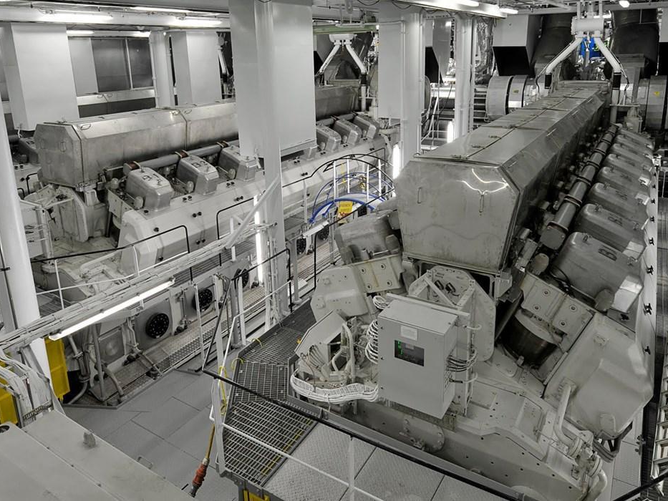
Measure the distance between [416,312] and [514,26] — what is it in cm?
1114

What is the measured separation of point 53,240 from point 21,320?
3.44m

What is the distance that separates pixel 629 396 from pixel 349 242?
7.11ft

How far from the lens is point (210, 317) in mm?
7826

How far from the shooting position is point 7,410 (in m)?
5.35

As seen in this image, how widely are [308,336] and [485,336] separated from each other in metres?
1.33

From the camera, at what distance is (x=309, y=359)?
4.28 m

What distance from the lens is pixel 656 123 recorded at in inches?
446

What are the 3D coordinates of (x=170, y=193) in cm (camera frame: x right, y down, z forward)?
(-217, -75, 741)

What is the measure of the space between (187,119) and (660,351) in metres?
6.84

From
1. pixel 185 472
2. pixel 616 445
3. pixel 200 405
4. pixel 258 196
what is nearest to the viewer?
pixel 616 445

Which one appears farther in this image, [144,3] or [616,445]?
[144,3]

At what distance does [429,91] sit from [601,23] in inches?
184

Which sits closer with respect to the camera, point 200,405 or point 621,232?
point 621,232

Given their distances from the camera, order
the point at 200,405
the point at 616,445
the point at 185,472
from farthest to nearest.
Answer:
the point at 200,405 → the point at 185,472 → the point at 616,445

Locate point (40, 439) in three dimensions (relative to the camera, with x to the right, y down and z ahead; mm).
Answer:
(-933, 602, 1777)

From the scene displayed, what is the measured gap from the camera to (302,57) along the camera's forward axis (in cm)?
660

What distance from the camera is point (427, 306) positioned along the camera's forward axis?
11.0 feet

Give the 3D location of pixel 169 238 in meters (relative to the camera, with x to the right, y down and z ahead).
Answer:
(-2.17, -0.16, 7.38)

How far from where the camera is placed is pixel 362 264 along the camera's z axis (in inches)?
167

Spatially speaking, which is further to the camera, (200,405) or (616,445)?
(200,405)

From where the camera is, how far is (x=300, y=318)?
5847mm

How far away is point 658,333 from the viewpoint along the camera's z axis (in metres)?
5.87
